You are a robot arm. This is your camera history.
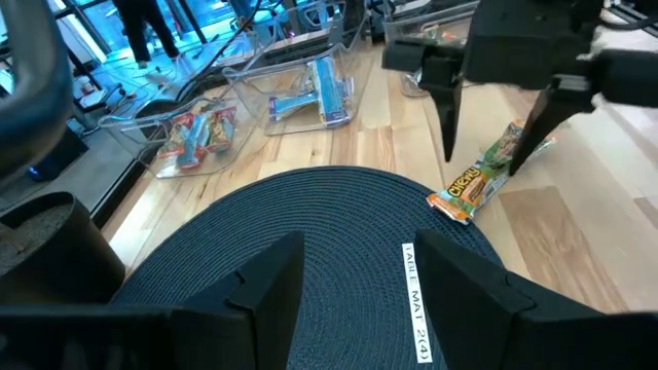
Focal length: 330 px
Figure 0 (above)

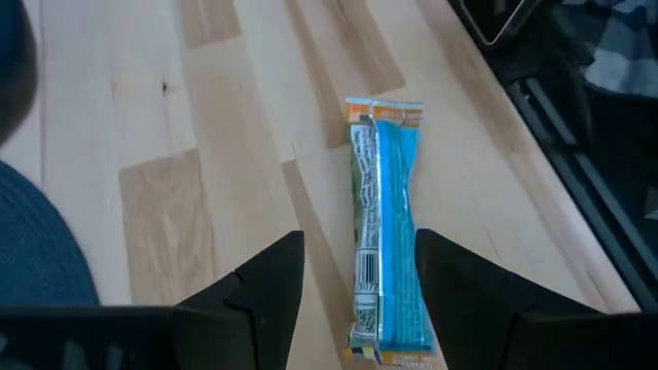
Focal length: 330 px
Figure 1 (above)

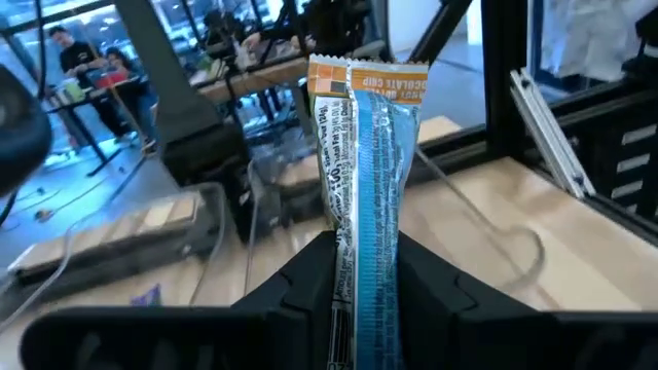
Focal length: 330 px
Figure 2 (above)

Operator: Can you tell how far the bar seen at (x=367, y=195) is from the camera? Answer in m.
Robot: The estimated depth of the bar seen at (x=367, y=195) from the camera is 0.087 m.
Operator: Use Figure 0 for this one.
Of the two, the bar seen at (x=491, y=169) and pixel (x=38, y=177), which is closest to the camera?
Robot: Of pixel (x=38, y=177) and the bar seen at (x=491, y=169), the one nearer the lens is the bar seen at (x=491, y=169).
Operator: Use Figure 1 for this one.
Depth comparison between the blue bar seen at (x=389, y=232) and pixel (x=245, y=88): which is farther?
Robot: Measured from the camera, the farther of the blue bar seen at (x=389, y=232) and pixel (x=245, y=88) is pixel (x=245, y=88).
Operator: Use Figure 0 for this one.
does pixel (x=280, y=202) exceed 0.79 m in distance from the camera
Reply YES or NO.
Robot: NO
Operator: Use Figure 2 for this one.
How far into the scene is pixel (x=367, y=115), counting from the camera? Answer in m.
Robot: Pixel (x=367, y=115) sits 0.093 m from the camera.
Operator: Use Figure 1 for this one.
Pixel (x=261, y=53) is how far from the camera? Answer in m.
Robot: The camera is separated from pixel (x=261, y=53) by 0.211 m.
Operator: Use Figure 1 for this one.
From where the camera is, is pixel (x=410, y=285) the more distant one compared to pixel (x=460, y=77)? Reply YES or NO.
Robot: NO
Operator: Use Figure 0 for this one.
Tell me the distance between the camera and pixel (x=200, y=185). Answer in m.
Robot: Pixel (x=200, y=185) sits 0.454 m from the camera.
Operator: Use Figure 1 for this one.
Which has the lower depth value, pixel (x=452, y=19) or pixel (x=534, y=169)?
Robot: Pixel (x=452, y=19) and pixel (x=534, y=169) differ in depth, and the closer of them is pixel (x=534, y=169).
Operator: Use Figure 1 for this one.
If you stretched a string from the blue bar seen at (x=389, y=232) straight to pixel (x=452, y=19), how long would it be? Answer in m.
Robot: The blue bar seen at (x=389, y=232) and pixel (x=452, y=19) sit about 0.156 m from each other.
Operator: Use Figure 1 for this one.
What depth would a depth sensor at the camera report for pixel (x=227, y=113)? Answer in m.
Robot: The depth of pixel (x=227, y=113) is 0.196 m.
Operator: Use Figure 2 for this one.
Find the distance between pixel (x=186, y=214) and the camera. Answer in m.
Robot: The photo places pixel (x=186, y=214) at a depth of 0.472 m.
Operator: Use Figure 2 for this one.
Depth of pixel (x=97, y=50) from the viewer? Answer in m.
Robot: Pixel (x=97, y=50) has a depth from the camera of 3.529 m.
